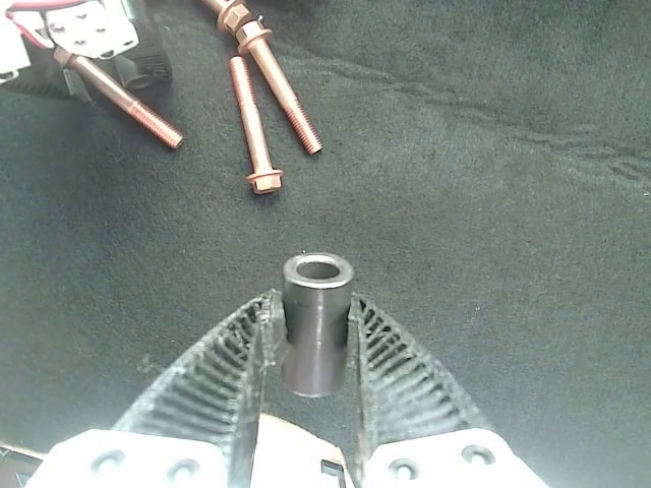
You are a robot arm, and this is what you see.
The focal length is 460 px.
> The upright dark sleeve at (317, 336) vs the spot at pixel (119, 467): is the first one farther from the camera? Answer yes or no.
yes
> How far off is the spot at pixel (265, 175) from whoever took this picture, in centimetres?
Roughly 25.3 cm.
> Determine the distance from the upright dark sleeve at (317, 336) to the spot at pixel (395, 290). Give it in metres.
Around 0.148 m, point to point.
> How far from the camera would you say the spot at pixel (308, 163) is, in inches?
I'd say 10.3 in.
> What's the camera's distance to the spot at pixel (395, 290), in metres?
Close to 0.270 m.
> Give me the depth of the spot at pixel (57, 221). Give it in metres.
The camera is 0.255 m from the spot at pixel (57, 221).
